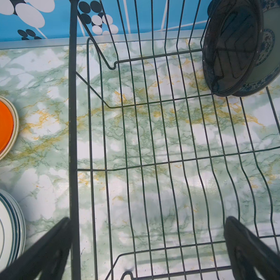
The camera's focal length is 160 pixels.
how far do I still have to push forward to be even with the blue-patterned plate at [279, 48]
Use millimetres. 202 millimetres ahead.
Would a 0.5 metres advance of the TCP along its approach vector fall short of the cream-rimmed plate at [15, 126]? No.
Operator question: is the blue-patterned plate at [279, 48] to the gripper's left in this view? No.
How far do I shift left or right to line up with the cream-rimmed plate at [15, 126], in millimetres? 274 millimetres to the left, approximately.
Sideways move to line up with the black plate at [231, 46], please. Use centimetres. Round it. From here, 15 centimetres to the right.
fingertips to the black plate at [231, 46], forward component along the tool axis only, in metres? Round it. 0.25 metres ahead.
